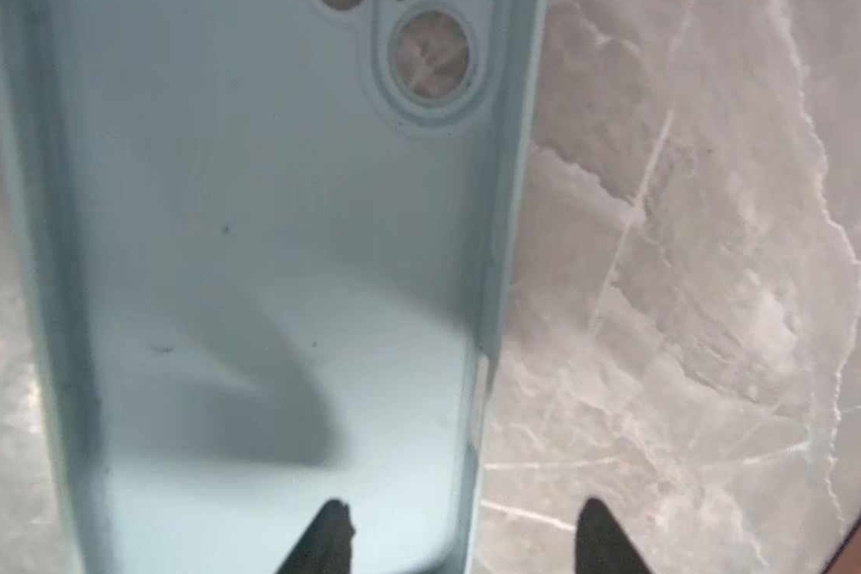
Q: In a horizontally flipped, selfie-style version of this photo, is the light blue phone case at pixel (270, 170) on the right or left?
A: right
Q: If only the right half of the picture were blacked out, would the light blue phone case at pixel (270, 170) be mostly blacked out too?
A: no
